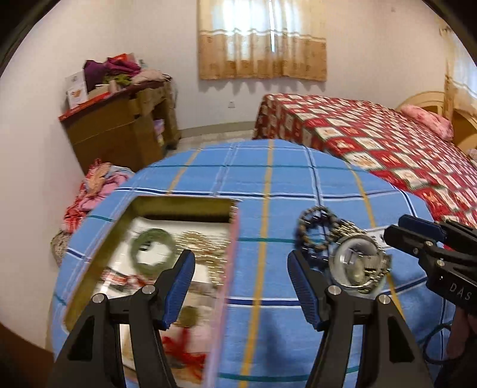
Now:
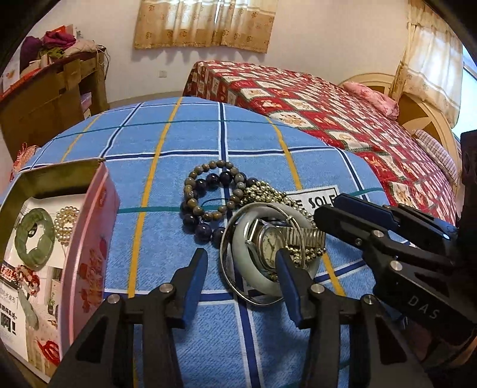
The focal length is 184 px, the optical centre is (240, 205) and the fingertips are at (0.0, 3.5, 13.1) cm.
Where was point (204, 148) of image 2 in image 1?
[303, 192]
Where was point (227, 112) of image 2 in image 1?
[314, 158]
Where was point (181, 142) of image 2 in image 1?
[283, 186]
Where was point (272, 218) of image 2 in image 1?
[355, 250]
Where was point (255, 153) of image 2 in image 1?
[341, 197]
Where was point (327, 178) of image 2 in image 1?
[393, 217]
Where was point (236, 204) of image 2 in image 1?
[333, 239]
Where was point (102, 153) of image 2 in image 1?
[213, 188]
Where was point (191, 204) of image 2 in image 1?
[304, 239]
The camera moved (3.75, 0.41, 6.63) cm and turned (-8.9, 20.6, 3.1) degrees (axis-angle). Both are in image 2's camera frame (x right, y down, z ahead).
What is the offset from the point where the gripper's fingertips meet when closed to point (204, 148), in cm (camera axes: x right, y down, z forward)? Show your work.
In image 1: (303, 192)
Lens distortion: too large to triangulate
Depth ≈ 21.0 cm
Right of the camera ≈ -4.4 cm
Down from the camera ≈ -6.9 cm
Offset = (right, down, depth) − fingertips = (-4.4, -6.9, 21.0) − (0.0, 3.5, 13.1) = (-4.4, -10.4, 7.9) cm
Is that point where the fingertips would close? no
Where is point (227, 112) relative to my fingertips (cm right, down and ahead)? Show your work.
In image 1: (314, 158)
Lens distortion: too large to triangulate
Depth ≈ 27.8 cm
Right of the camera ≈ -2.3 cm
Down from the camera ≈ -15.5 cm
Offset = (right, down, depth) − fingertips = (-2.3, -15.5, 27.8) − (0.0, 3.5, 13.1) = (-2.3, -19.0, 14.7) cm
Is that point where the fingertips would close? no
